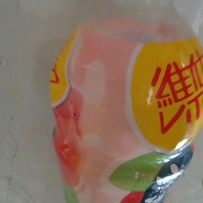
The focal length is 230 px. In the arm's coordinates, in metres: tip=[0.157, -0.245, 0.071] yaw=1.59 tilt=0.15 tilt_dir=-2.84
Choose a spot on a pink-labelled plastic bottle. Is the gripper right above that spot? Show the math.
Pink-labelled plastic bottle: at (111, 122)
Going straight down, the gripper lands at: (98, 175)
Offset right in the picture ≈ 0.005 m
Offset up in the picture ≈ 0.027 m
Picture right, in the arm's axes = (cos(yaw), sin(yaw)) = (cos(1.59), sin(1.59)) = (-0.019, 1.000)
Picture up, in the arm's axes = (-sin(yaw), cos(yaw)) = (-1.000, -0.019)
Move = offset right × picture right + offset up × picture up = 0.005 × (-0.019, 1.000) + 0.027 × (-1.000, -0.019) = (-0.027, 0.004) m
Goal = tip + move = (0.157, -0.245) + (-0.027, 0.004) = (0.130, -0.241) m
Distance to move = √((-0.027)² + 0.004²) = 0.027 m
Lined up (within 0.02 m)? 0.027 ≥ 0.02, so no
